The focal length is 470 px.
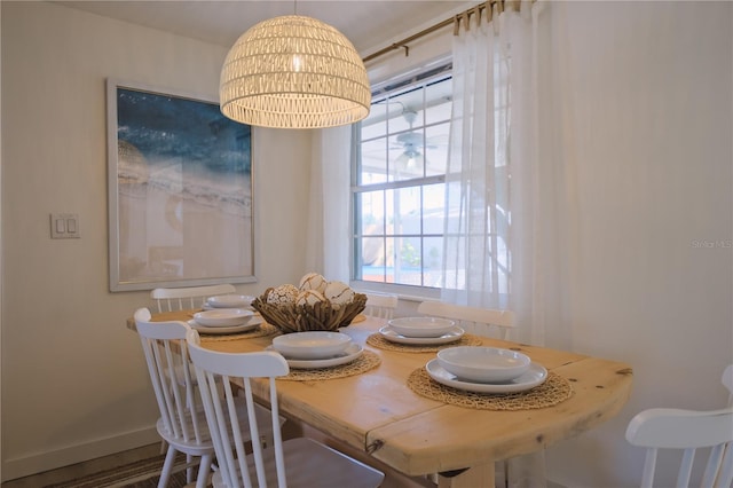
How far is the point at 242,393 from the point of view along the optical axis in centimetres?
234

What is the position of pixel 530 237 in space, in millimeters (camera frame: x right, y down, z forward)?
(722, -28, 2057)

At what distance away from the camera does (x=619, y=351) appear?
6.13 feet

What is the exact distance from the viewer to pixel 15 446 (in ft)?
7.64

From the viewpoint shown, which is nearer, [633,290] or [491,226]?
[633,290]

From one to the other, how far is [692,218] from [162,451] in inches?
104

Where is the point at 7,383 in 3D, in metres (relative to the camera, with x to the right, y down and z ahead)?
(-1.78, 0.69, 2.32)

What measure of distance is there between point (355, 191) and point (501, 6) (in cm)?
151

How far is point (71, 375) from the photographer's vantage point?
8.17 feet

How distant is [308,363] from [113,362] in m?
1.88

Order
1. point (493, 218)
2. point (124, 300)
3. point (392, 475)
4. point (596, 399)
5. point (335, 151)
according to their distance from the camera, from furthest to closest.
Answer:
1. point (335, 151)
2. point (124, 300)
3. point (493, 218)
4. point (392, 475)
5. point (596, 399)

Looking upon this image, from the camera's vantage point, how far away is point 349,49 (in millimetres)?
1648

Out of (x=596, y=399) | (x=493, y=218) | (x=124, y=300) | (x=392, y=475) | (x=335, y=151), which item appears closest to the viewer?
(x=596, y=399)

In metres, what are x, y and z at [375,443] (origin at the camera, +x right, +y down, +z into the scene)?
(0.02, 0.37, 0.87)

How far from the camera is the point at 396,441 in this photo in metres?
0.84

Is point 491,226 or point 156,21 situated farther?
point 156,21

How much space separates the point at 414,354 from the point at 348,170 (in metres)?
1.90

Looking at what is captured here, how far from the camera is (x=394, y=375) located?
4.12 feet

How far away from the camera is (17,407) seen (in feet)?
7.66

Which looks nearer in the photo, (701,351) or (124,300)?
(701,351)

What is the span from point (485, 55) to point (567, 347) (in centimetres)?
140

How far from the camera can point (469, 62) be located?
2289 millimetres

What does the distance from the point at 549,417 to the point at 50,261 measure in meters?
2.51
